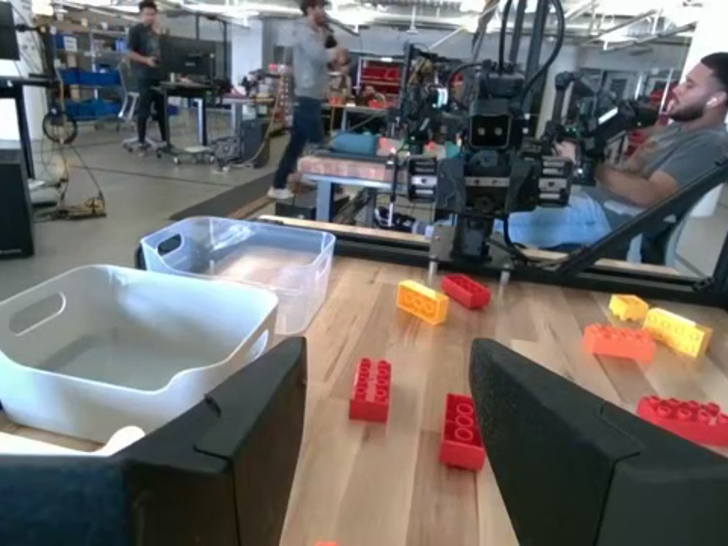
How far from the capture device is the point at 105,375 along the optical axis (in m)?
0.416

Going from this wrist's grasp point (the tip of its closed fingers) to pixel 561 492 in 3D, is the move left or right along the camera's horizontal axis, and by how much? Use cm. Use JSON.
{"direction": "right", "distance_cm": 2.2}

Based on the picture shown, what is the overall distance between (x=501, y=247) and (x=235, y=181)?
14.622ft

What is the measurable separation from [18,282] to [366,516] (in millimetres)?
2982

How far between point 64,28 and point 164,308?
4.887 meters

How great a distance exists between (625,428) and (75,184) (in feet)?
16.323

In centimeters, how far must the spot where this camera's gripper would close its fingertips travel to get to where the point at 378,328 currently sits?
44.9

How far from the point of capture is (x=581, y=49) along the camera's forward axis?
3.916 m

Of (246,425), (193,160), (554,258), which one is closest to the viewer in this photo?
(246,425)

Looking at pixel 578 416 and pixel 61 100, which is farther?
pixel 61 100

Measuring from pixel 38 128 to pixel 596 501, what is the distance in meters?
5.047

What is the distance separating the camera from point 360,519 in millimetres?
305

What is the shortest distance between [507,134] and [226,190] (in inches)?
170.87

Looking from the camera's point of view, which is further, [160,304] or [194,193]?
[194,193]

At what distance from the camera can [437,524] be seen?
12.09 inches

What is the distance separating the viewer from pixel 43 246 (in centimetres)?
314.9

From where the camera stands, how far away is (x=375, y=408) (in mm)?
394

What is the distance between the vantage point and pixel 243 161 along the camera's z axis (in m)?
4.841

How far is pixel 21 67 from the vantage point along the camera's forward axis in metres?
3.782

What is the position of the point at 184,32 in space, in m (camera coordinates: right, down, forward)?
(-1.680, -2.243, 4.536)

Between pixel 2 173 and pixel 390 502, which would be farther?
pixel 2 173

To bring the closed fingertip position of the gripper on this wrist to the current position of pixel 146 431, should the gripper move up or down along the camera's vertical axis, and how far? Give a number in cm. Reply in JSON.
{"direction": "down", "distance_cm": 8.7}

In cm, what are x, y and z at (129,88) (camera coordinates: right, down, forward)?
(-217.3, -170.6, 448.5)

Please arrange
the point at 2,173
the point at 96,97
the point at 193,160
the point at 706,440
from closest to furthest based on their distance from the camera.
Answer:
the point at 706,440, the point at 2,173, the point at 96,97, the point at 193,160

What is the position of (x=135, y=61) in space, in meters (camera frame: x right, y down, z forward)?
(-2.090, -1.934, 4.428)

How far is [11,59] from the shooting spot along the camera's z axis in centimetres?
347.0

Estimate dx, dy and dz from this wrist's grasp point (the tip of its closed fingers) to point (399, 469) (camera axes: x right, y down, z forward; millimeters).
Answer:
(18, 120, 240)
